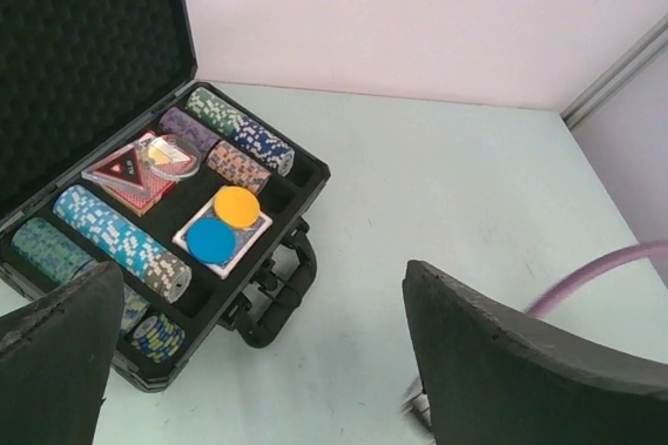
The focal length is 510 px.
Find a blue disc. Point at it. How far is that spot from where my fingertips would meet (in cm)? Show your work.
Where the fingertips would meet: pixel (262, 273), depth: about 14.9 cm
Blue disc: pixel (211, 241), depth: about 50.8 cm
Ahead = object depth - fingertip depth = 50.8 - 14.9 = 35.9 cm
Right of the fingertips: about -5.5 cm
Down from the fingertips: about 1.1 cm
Total distance = sqrt(ahead^2 + right^2 + down^2) = sqrt(35.9^2 + (-5.5)^2 + 1.1^2) = 36.3 cm
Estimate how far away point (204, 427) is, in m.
0.47
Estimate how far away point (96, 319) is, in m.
0.13
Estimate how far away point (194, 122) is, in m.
0.58
